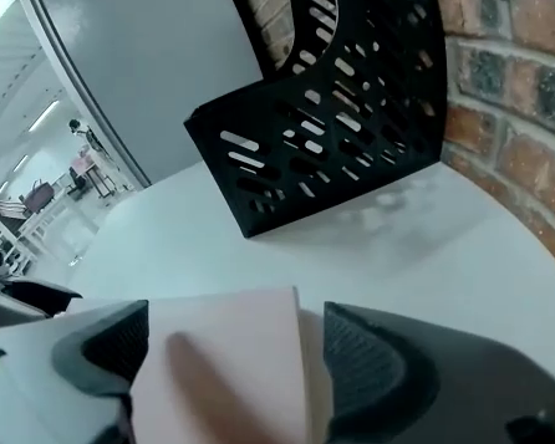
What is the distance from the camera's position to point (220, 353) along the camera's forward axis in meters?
0.08

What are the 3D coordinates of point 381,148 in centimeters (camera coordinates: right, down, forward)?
(10.2, -6.9, 17.1)

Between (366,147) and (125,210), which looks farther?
(125,210)

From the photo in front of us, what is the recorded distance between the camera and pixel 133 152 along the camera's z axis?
0.46 m

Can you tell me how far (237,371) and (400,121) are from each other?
0.746 ft

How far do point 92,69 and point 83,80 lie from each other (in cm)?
4.4

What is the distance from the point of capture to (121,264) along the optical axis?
215 millimetres

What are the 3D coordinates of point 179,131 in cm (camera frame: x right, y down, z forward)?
(-28.6, -27.9, 48.2)

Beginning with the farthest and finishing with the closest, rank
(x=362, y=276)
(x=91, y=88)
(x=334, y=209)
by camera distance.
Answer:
(x=91, y=88)
(x=334, y=209)
(x=362, y=276)

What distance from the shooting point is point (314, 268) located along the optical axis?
15.7 cm

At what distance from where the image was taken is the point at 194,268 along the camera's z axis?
0.604 feet

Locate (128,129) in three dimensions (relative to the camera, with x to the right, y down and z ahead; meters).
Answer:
(-0.434, -0.282, 0.414)

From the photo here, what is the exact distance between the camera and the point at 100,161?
2414mm

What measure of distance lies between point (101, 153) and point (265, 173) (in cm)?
400.7

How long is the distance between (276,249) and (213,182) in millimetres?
195

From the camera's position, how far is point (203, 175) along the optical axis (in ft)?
1.11

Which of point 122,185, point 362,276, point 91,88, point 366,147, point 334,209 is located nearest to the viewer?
point 362,276

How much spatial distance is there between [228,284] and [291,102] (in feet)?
0.52

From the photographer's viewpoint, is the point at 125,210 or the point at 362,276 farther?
the point at 125,210

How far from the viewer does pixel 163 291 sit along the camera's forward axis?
169 mm

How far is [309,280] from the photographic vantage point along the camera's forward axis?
15.0 centimetres

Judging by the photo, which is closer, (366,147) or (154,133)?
(366,147)

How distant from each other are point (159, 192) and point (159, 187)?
3.0 cm
